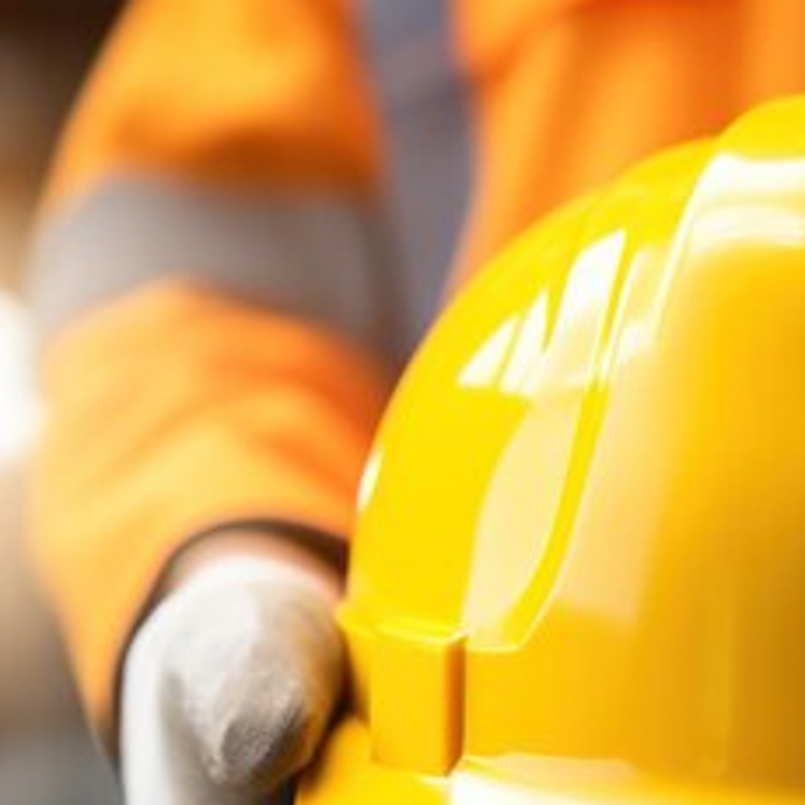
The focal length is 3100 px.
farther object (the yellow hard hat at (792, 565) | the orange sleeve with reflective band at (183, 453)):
The orange sleeve with reflective band.
